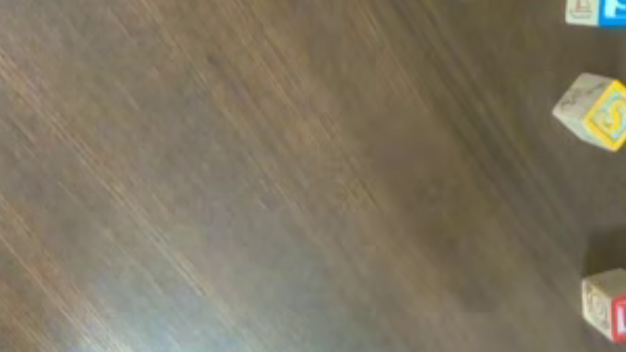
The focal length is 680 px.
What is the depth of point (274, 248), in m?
0.382
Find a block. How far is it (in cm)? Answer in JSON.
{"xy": [597, 109], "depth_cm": 36.9}
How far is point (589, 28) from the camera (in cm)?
38.8
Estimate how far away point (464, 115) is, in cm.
38.6
